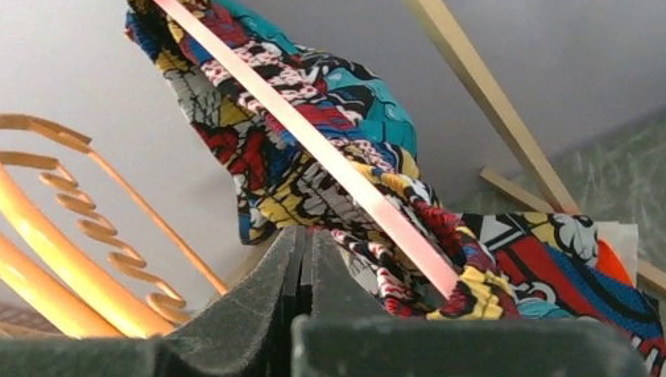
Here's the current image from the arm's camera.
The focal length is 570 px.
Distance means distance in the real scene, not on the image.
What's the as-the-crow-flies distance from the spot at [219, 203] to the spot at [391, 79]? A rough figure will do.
11 in.
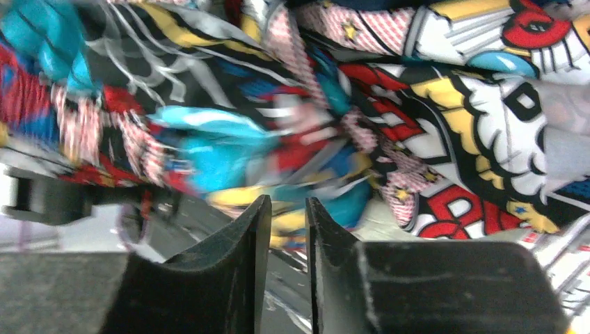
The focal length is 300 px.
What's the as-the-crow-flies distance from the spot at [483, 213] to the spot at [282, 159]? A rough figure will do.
5 in.
